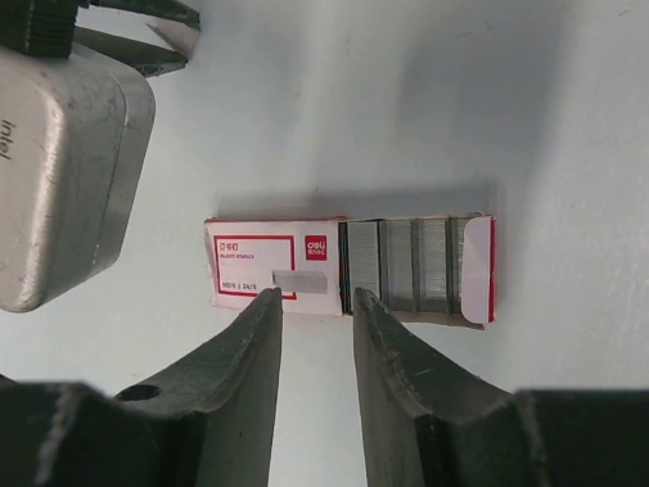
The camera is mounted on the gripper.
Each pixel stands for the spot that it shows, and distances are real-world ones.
[INFO] point (57,351) / point (180,130) distance: 17 centimeters
[INFO] distance between point (356,125) and point (456,106): 4 centimeters
[INFO] point (57,351) z distance from camera: 31 centimeters
[INFO] nearer of point (456,106) and point (266,111): Point (456,106)
[INFO] point (334,201) distance from viewpoint: 21 centimeters
[INFO] point (629,369)-point (180,130) closer to camera: Point (629,369)
[INFO] distance point (266,111) to point (334,201): 5 centimeters
